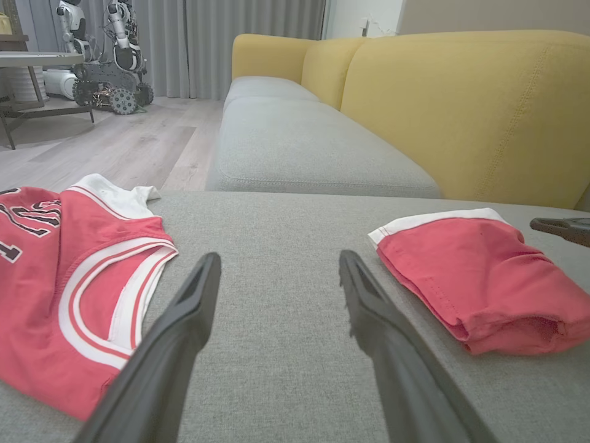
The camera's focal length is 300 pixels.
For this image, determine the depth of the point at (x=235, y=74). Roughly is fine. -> 2708 mm
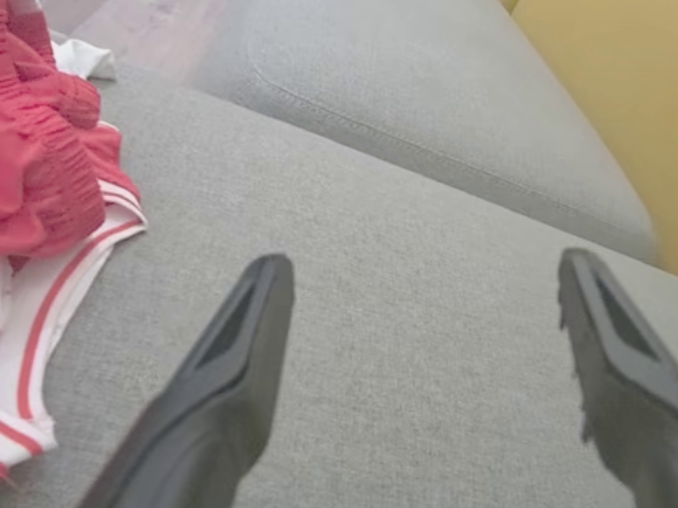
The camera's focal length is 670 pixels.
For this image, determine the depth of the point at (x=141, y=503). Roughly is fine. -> 69 mm
